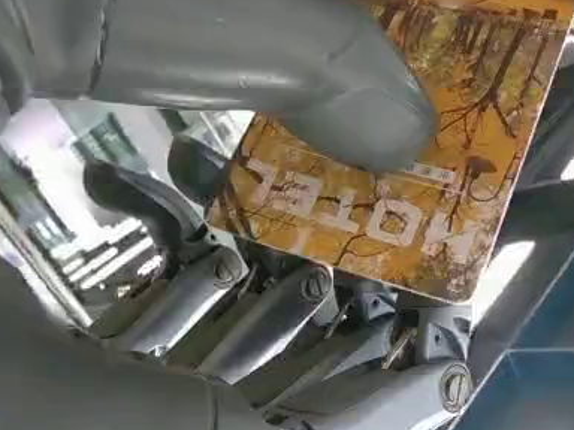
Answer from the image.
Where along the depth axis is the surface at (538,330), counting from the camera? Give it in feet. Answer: Roughly 8.2 ft
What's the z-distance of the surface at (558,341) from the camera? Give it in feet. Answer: Roughly 8.4 ft
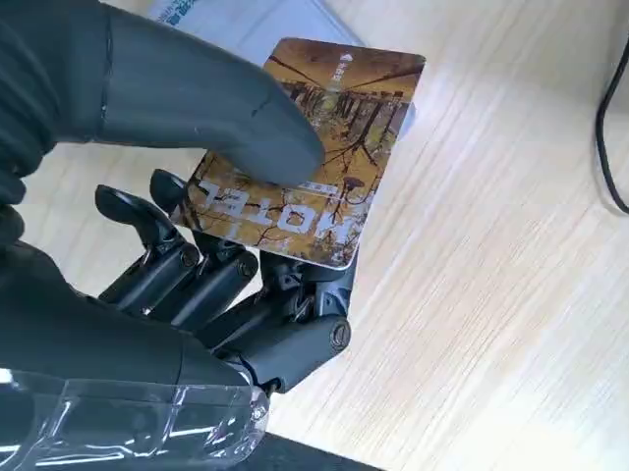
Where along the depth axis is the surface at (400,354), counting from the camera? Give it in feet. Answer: Roughly 0.9 ft
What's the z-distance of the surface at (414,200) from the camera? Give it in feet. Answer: Roughly 0.8 ft
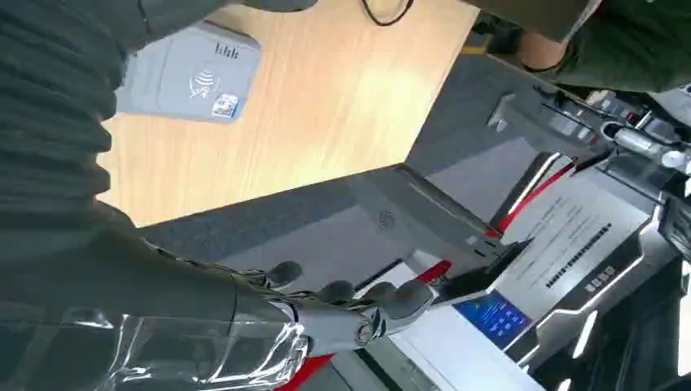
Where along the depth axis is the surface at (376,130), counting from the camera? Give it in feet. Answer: Roughly 2.0 ft
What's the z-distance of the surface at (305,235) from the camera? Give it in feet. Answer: Roughly 7.6 ft
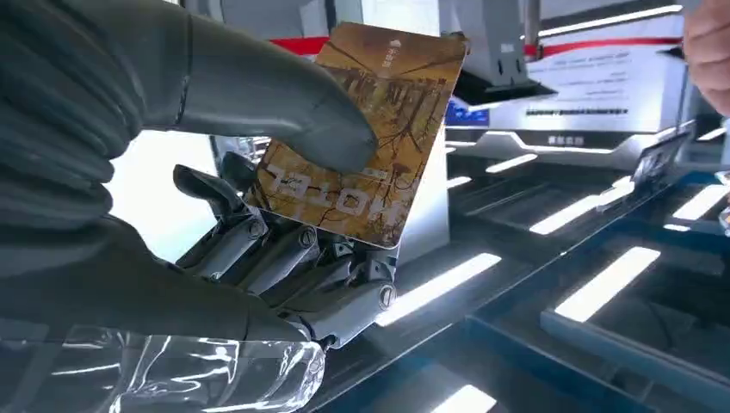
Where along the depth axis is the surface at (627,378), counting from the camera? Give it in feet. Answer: Roughly 7.3 ft
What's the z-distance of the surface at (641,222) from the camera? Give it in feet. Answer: Roughly 12.5 ft
